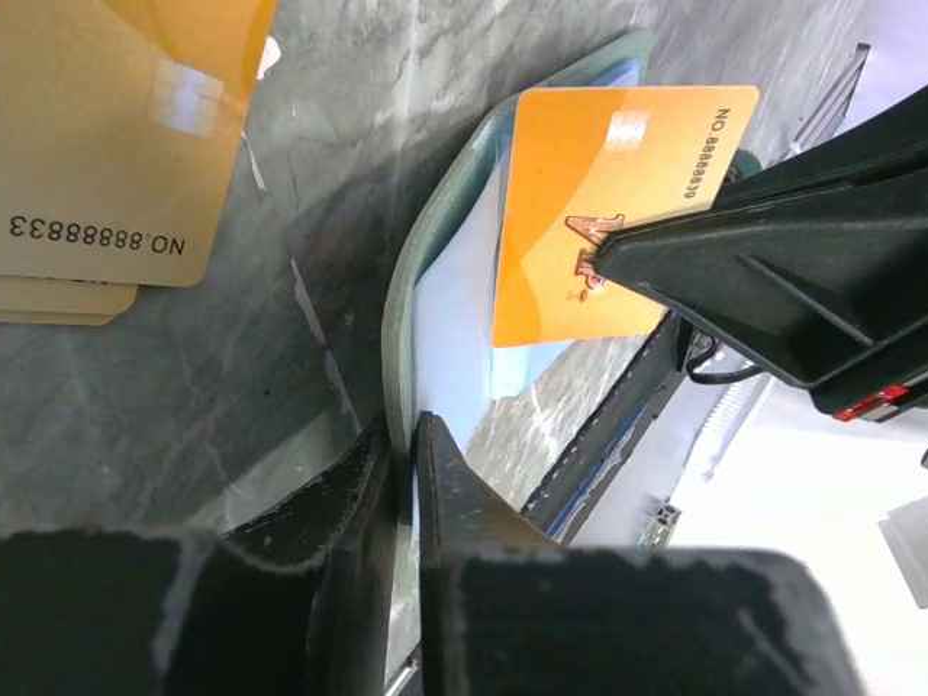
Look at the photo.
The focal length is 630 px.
compared to the orange-gold rectangular plastic card at <34, 119>, the pinched orange card at <624, 151> is more to the right in this shot.
toward the pinched orange card at <624, 151>, the camera-relative depth direction for the orange-gold rectangular plastic card at <34, 119>: farther
